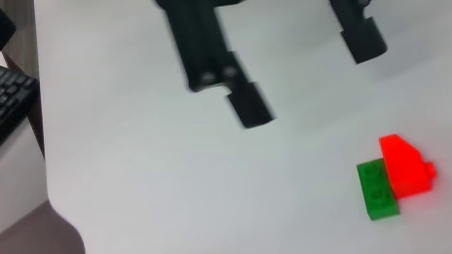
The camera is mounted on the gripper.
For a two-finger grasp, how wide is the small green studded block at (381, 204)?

14 millimetres

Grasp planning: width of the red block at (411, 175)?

19 millimetres

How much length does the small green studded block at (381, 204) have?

30 millimetres

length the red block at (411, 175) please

29 millimetres

